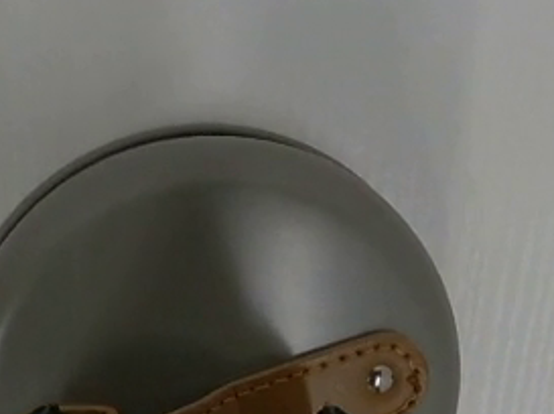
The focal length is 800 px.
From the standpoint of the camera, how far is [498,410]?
199mm

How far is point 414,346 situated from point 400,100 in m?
0.055

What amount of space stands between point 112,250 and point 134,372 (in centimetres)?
2.5

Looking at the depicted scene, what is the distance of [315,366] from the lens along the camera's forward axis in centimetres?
15.9

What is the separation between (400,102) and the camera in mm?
184

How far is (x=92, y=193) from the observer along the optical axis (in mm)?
158

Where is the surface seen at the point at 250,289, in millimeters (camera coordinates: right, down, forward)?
(-6, 17, 162)

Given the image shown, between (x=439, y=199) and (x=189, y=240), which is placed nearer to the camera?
(x=189, y=240)

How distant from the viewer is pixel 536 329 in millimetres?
199

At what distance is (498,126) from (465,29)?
0.076 feet

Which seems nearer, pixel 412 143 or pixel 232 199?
pixel 232 199

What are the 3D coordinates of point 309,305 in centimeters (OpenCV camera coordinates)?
(0.7, 2.1, 16.4)

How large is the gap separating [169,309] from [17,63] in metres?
0.060

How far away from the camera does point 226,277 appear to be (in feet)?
0.529

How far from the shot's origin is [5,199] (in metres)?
0.167

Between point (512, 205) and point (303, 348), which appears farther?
point (512, 205)

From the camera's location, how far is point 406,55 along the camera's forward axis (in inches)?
7.23

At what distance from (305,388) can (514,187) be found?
0.072 meters

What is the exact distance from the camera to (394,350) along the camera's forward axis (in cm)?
16.6

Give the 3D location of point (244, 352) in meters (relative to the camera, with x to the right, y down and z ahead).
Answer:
(-0.007, 0.030, 0.160)

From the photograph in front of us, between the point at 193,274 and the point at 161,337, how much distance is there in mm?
14
